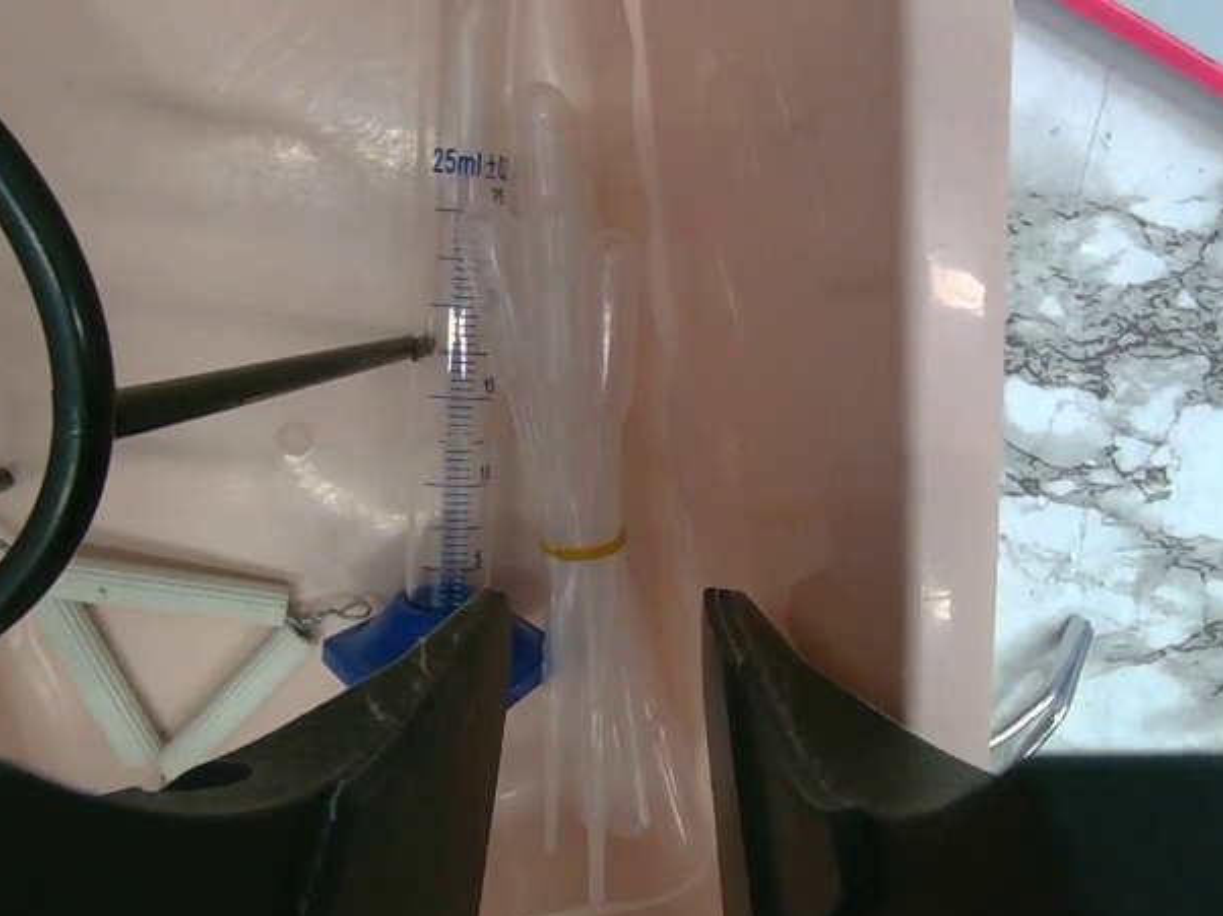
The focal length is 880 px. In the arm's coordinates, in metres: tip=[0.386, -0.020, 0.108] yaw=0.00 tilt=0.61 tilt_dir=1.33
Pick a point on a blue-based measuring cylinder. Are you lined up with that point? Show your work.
Blue-based measuring cylinder: at (456, 407)
Spot straight below the gripper: (575, 505)
Offset right in the picture ≈ -0.026 m
Offset up in the picture ≈ 0.023 m
Picture right, in the arm's axes = (cos(yaw), sin(yaw)) = (cos(0.00), sin(0.00)) = (1.000, 0.000)
Picture up, in the arm's axes = (-sin(yaw), cos(yaw)) = (0.000, 1.000)
Move = offset right × picture right + offset up × picture up = -0.026 × (1.000, 0.000) + 0.023 × (0.000, 1.000) = (-0.026, 0.023) m
Goal = tip + move = (0.386, -0.020) + (-0.026, 0.023) = (0.360, 0.003) m
Length of the move = √((-0.026)² + 0.023²) = 0.035 m
Lined up (within 0.02 m)? 0.035 ≥ 0.02, so no
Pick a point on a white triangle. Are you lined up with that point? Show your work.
White triangle: at (171, 650)
Spot straight below the gripper: (575, 505)
Offset right in the picture ≈ -0.104 m
Offset up in the picture ≈ -0.044 m
Picture right, in the arm's axes = (cos(yaw), sin(yaw)) = (cos(0.00), sin(0.00)) = (1.000, 0.000)
Picture up, in the arm's axes = (-sin(yaw), cos(yaw)) = (0.000, 1.000)
Move = offset right × picture right + offset up × picture up = -0.104 × (1.000, 0.000) + (-0.044) × (0.000, 1.000) = (-0.104, -0.044) m
Goal = tip + move = (0.386, -0.020) + (-0.104, -0.044) = (0.282, -0.064) m
Length of the move = √((-0.104)² + (-0.044)²) = 0.113 m
Lined up (within 0.02 m)? 0.113 ≥ 0.02, so no
